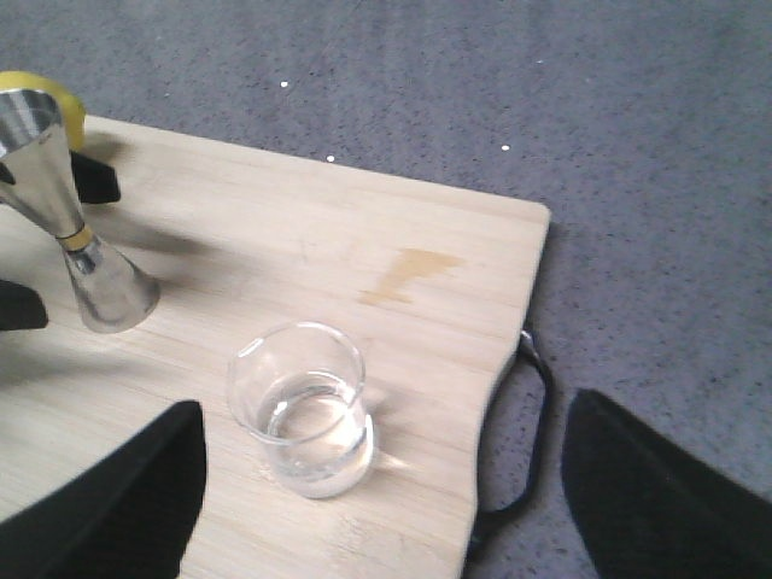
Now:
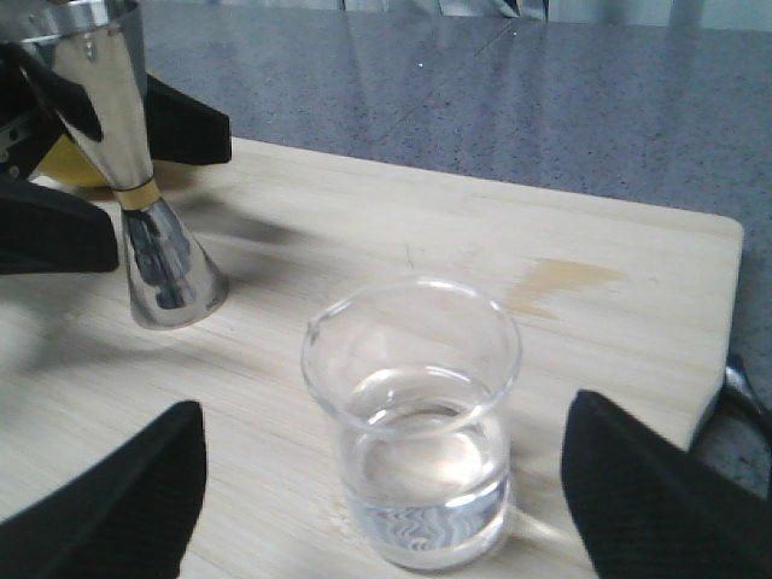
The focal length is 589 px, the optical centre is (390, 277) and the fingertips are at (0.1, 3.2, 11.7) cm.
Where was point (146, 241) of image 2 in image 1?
[86, 271]
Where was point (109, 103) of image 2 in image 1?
[47, 186]
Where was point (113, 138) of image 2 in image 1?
[53, 207]
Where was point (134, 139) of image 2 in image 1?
[68, 204]
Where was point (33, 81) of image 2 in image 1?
out of view
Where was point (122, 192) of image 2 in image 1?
[63, 239]
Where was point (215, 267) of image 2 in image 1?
[144, 275]
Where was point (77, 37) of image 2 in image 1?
[19, 151]
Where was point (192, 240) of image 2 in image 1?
[122, 260]
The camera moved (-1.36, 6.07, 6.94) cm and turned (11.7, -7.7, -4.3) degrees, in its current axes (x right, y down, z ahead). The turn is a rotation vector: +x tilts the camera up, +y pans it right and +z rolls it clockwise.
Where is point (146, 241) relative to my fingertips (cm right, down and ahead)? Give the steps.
Match in image 1: (86, 271)
Lens distortion: small
Corrected for the turn = (86, 271) rotated by (-11.7, 7.7, 4.3) degrees = (174, 370)
Parallax in y = 370 − 241 = 129 px
Pixels from centre = 370 − 277 = 93 px
Depth = (focal length × move down − pixels from centre × move ahead) / parallax = (589 × 6.07 − 93 × 6.94) / 129 = (3575.23 − 645.42) / 129 = 2929.81 / 129 = 22.7 cm
Right of the camera = (x − centre x) × depth / focal length = (146 − 390) × 22.7 / 589 = -9.4 cm
Down from the camera = (y − centre y) × depth / focal length = (241 − 277) × 22.7 / 589 = -1.4 cm
From the fingertips = (right, down, depth) − fingertips = (-9.4, -1.4, 22.7) − (0.1, 3.2, 11.7) = (-9.5, -4.6, 11.0) cm
Between the fingers? no
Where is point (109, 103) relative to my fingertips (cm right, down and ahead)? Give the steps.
Match in image 1: (47, 186)
Lens distortion: small
Corrected for the turn = (47, 186) rotated by (-11.7, 7.7, 4.3) degrees = (152, 288)
Parallax in y = 288 − 103 = 185 px
Pixels from centre = 288 − 277 = 11 px
Depth = (focal length × move down − pixels from centre × move ahead) / parallax = (589 × 6.07 − 11 × 6.94) / 185 = (3575.23 − 76.34) / 185 = 3498.89 / 185 = 18.9 cm
Right of the camera = (x − centre x) × depth / focal length = (109 − 390) × 18.9 / 589 = -9.0 cm
Down from the camera = (y − centre y) × depth / focal length = (103 − 277) × 18.9 / 589 = -5.6 cm
From the fingertips = (right, down, depth) − fingertips = (-9.0, -5.6, 18.9) − (0.1, 3.2, 11.7) = (-9.1, -8.8, 7.2) cm
Between the fingers? no
